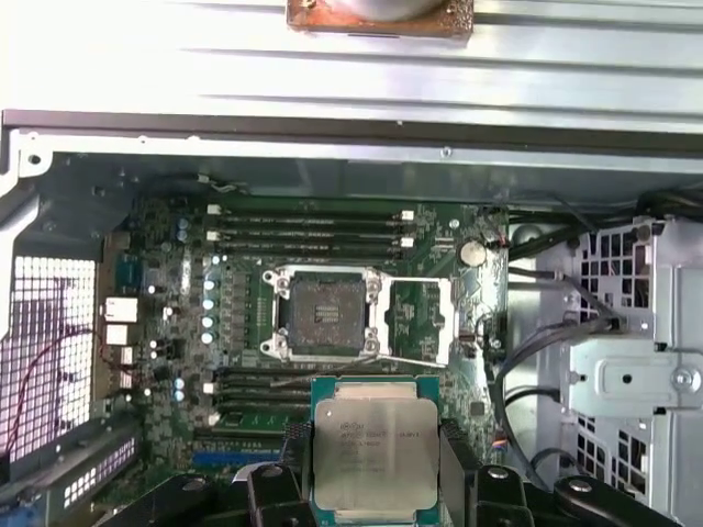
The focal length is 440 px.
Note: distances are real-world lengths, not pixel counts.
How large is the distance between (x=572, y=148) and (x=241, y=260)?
0.242 metres

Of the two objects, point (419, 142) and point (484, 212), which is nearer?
point (419, 142)

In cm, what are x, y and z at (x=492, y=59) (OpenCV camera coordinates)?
(6.4, -9.3, 19.3)

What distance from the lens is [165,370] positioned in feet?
1.115

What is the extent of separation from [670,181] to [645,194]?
0.162ft

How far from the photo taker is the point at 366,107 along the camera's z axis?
19.5 centimetres

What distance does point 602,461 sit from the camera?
0.318 meters

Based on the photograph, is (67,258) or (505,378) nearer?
(67,258)

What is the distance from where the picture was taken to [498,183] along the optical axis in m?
0.264

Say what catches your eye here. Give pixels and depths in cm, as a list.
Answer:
- motherboard [236, 331]: 34.1 cm
- cpu [374, 452]: 15.0 cm

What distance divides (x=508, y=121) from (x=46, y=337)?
0.922ft

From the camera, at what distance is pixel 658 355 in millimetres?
266

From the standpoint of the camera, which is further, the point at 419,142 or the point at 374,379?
the point at 419,142

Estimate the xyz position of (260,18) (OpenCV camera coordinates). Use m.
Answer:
(-0.039, -0.110, 0.191)

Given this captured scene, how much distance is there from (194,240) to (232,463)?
175 millimetres

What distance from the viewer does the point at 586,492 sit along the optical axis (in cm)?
10.3

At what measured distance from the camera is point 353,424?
151mm

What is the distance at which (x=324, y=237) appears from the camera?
34.4 cm
